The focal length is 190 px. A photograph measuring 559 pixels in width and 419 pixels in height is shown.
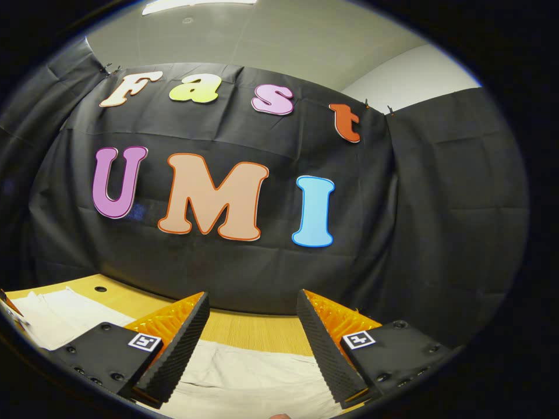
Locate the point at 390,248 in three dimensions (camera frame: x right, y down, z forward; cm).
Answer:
(60.0, 22.4, 85.0)

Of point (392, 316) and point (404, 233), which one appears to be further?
point (404, 233)

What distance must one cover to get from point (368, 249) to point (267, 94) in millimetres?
991

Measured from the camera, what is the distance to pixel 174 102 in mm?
617

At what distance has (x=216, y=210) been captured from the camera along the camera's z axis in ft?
2.026

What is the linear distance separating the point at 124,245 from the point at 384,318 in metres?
1.234

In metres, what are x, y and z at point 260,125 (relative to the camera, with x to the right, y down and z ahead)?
(-0.069, -0.405, 0.721)

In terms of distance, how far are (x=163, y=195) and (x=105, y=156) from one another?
361 millimetres

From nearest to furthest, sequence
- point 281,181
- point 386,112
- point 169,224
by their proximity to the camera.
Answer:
1. point 169,224
2. point 281,181
3. point 386,112

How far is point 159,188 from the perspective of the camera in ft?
1.858

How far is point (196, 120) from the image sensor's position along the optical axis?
2.087 ft

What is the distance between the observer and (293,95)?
2.752ft

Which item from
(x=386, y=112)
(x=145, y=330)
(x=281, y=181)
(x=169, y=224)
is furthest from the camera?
(x=386, y=112)

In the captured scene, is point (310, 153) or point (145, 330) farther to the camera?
point (310, 153)

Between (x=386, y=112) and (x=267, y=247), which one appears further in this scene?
(x=386, y=112)

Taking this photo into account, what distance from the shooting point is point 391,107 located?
1.103 m

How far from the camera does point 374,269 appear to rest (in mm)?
810

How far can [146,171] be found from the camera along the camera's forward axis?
0.549 metres

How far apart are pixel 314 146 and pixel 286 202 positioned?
32.9cm

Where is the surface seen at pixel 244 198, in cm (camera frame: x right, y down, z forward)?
(-12.2, -4.6, 65.0)

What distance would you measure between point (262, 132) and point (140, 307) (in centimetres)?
91.6

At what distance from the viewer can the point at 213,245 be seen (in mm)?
615

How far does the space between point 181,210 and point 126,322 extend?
0.483 meters
